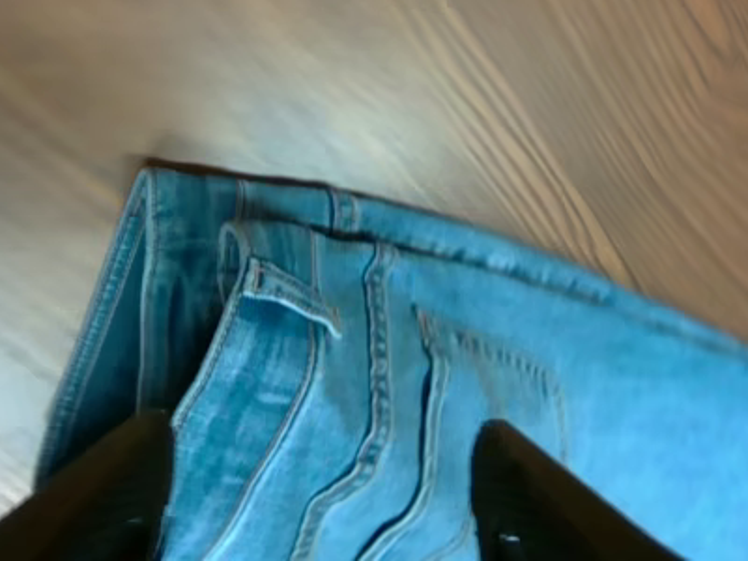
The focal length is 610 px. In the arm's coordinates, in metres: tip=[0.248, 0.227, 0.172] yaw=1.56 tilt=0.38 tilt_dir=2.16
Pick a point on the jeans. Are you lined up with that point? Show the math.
Jeans: pixel (705, 431)
Where the gripper would land: (194, 205)
Gap right in the picture ≈ 0.322 m
Gap up in the picture ≈ -0.169 m
Picture right, in the arm's axes = (cos(yaw), sin(yaw)) = (cos(1.56), sin(1.56)) = (0.011, 1.000)
Picture up, in the arm's axes = (-sin(yaw), cos(yaw)) = (-1.000, 0.011)
Move = gap right × picture right + gap up × picture up = 0.322 × (0.011, 1.000) + (-0.169) × (-1.000, 0.011) = (0.173, 0.320) m
Goal = tip + move = (0.248, 0.227) + (0.173, 0.320) = (0.421, 0.547) m
Length of the move = √(0.173² + 0.320²) = 0.364 m
Lined up (within 0.02 m)? 0.364 ≥ 0.02, so no
